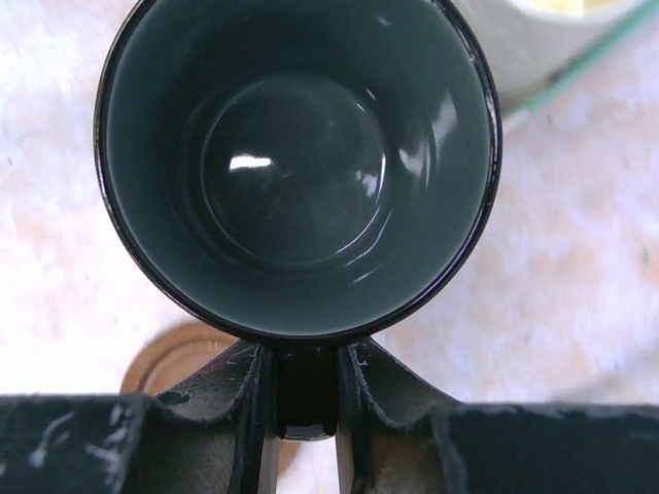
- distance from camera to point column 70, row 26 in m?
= 0.258
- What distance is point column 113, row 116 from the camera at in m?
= 0.093
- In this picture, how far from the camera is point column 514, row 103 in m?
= 0.252
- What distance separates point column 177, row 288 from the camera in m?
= 0.096
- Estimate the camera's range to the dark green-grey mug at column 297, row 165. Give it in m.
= 0.129
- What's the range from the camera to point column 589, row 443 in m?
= 0.033
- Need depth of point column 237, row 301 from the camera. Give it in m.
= 0.107
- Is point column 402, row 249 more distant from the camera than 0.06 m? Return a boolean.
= True
